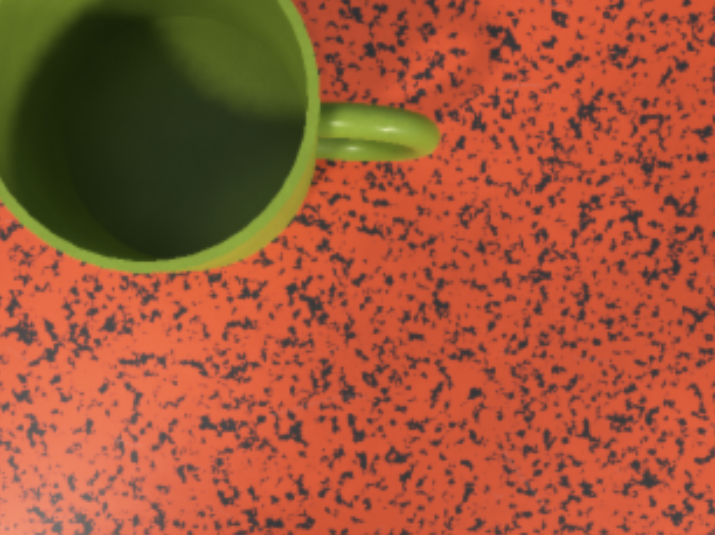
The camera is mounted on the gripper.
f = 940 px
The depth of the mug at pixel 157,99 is 0.33 metres.
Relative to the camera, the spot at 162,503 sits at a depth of 0.34 metres.
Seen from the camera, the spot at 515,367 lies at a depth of 0.34 metres.
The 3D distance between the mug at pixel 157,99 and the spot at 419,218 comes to 0.10 metres.
